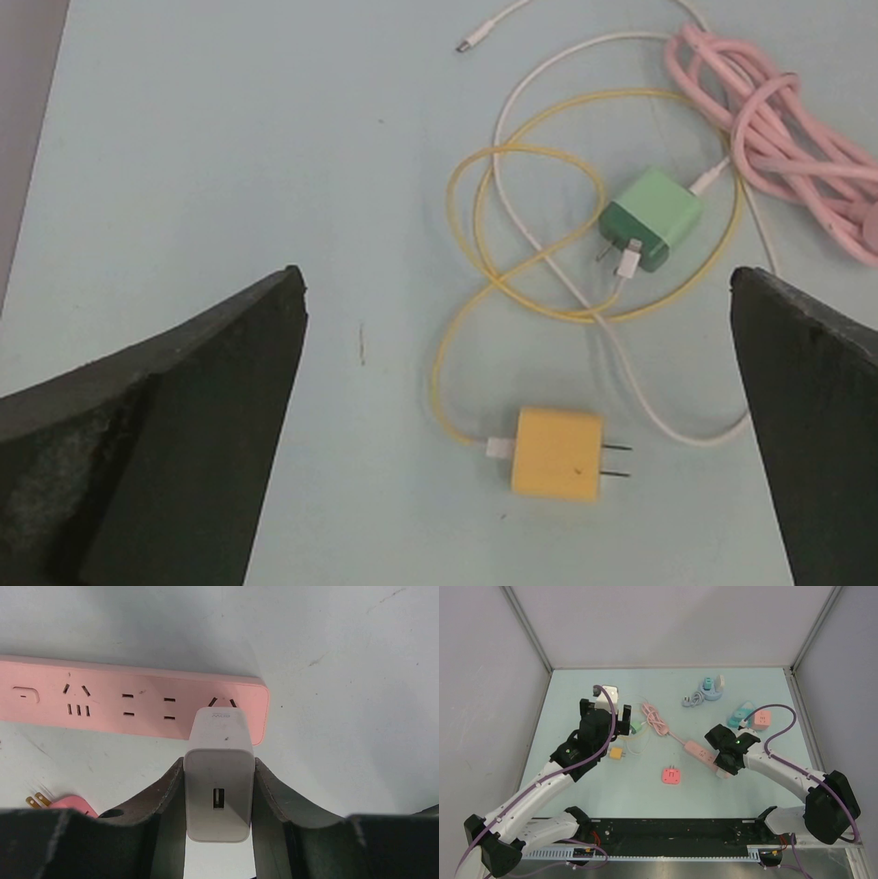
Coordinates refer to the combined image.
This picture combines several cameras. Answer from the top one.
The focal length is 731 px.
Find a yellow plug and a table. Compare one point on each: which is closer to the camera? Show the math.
Yellow plug: at (556, 454), depth ≈ 35.3 cm
Table: at (202, 118), depth ≈ 49.9 cm
Depths: 35.3 < 49.9
Answer: yellow plug
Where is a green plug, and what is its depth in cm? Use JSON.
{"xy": [653, 221], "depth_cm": 39.1}
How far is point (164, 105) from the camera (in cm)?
50.8
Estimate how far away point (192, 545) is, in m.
0.100
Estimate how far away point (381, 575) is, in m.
0.368
